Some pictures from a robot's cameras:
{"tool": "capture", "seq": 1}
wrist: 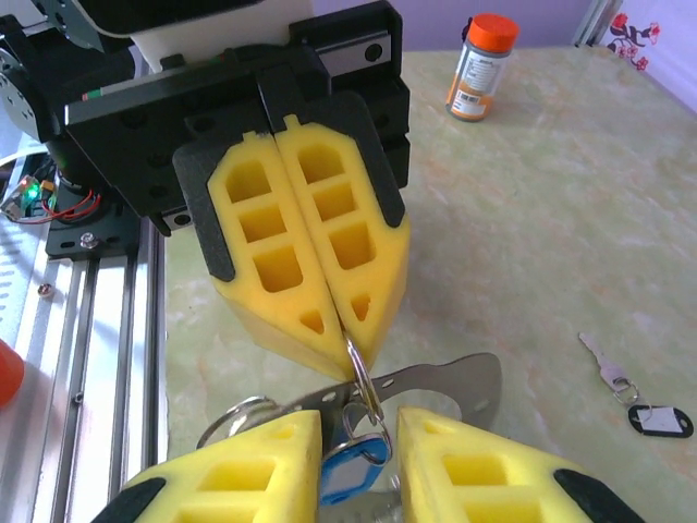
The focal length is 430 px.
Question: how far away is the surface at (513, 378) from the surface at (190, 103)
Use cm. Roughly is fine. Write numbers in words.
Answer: thirty centimetres

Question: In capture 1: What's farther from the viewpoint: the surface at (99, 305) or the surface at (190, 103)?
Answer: the surface at (99, 305)

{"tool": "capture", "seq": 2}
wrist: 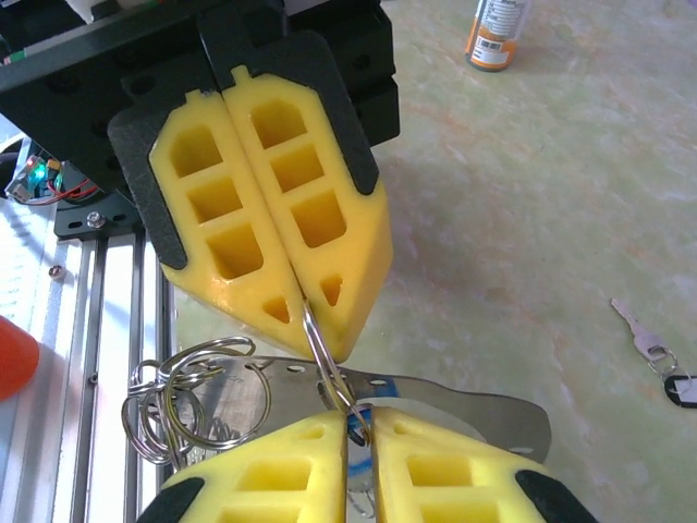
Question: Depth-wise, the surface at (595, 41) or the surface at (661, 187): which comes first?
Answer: the surface at (661, 187)

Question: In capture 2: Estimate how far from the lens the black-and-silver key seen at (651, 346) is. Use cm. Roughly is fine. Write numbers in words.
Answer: thirty-one centimetres

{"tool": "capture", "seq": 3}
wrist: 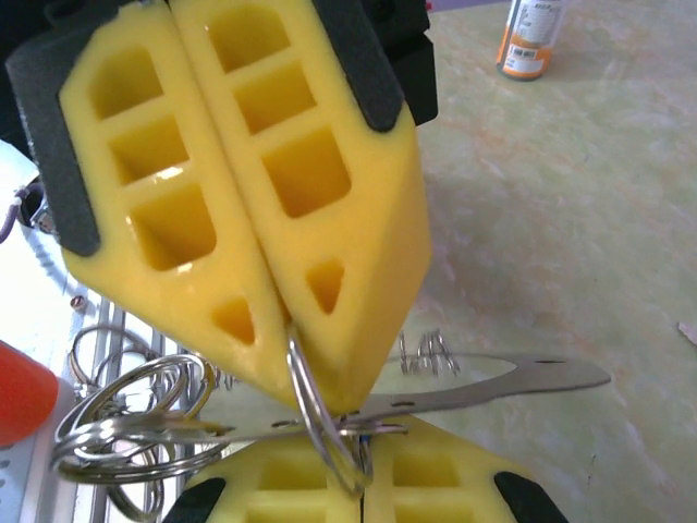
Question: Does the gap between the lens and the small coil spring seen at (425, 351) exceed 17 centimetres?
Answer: yes

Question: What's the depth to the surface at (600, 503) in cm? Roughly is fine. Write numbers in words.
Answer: twenty-three centimetres

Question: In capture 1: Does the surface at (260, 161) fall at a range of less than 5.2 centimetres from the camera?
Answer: no

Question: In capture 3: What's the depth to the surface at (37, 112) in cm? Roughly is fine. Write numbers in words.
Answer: six centimetres

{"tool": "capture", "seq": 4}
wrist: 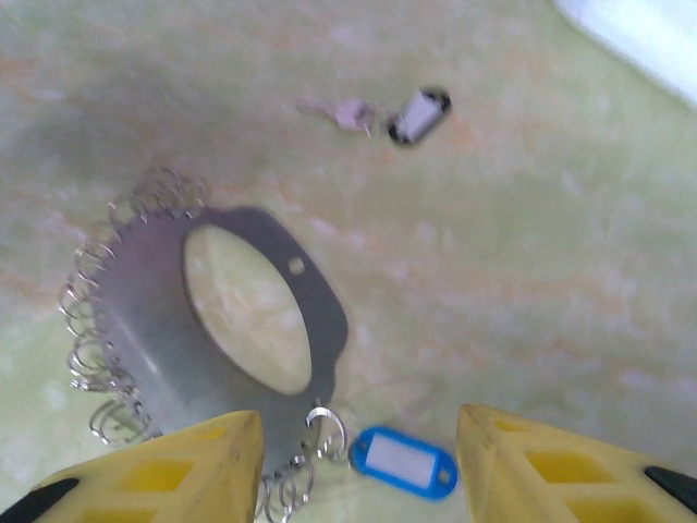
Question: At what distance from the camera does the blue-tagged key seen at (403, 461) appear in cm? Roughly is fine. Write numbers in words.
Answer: twenty centimetres

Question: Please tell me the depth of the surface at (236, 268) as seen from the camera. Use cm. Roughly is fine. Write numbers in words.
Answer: twenty-four centimetres

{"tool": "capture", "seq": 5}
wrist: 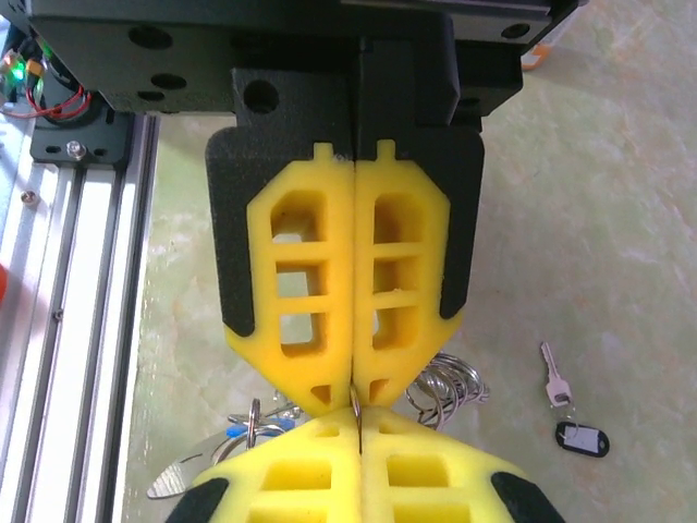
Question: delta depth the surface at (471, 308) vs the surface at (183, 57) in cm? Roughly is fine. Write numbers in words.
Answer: twenty-nine centimetres

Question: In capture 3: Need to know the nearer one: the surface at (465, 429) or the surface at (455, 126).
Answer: the surface at (465, 429)

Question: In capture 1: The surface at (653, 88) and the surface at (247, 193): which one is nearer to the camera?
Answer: the surface at (247, 193)

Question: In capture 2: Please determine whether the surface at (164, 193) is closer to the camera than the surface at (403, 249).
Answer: yes

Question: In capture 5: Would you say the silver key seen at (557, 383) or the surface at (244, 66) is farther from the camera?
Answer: the silver key seen at (557, 383)

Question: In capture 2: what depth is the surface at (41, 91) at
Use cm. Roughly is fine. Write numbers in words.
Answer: ten centimetres

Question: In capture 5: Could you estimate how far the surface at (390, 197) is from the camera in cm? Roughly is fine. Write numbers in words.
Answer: eight centimetres

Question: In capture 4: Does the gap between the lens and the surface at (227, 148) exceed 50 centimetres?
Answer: no

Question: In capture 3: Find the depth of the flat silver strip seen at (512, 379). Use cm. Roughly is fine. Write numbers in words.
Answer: twenty-seven centimetres

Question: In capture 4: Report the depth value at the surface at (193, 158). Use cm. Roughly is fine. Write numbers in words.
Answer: twenty-seven centimetres

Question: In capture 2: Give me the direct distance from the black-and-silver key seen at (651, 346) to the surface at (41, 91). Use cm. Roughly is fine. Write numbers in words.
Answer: thirty-seven centimetres

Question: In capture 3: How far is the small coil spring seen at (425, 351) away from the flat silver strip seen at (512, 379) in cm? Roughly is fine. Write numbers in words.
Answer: six centimetres

